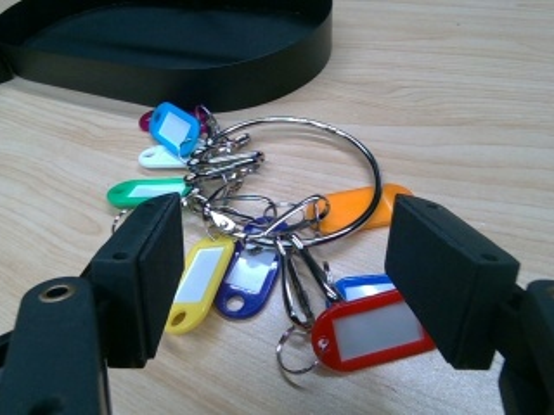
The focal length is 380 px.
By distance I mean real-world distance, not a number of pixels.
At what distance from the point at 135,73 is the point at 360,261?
0.175 metres

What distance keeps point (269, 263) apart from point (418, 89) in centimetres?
15.2

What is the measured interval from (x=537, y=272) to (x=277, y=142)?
12.9cm

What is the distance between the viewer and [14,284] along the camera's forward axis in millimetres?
157

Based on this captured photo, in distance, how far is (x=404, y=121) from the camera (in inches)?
8.26

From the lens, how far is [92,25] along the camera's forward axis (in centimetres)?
35.3

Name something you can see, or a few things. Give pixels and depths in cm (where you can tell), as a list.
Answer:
- large steel ring (326, 178)
- red tag (369, 334): 12.2 cm

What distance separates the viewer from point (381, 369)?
0.124 meters

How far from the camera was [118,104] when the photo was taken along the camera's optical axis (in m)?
0.250

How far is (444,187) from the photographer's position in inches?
6.87

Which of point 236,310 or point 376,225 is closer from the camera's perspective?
point 236,310

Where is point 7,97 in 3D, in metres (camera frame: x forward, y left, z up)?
(0.273, 0.205, 0.084)

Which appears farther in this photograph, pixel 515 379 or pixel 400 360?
pixel 400 360

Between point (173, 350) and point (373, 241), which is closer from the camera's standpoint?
point (173, 350)

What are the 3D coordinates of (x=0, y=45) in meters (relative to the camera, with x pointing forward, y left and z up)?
(0.272, 0.209, 0.123)

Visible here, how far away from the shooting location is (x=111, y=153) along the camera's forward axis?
214mm

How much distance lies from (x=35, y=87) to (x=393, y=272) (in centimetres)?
30.2

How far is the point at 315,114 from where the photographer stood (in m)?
0.222
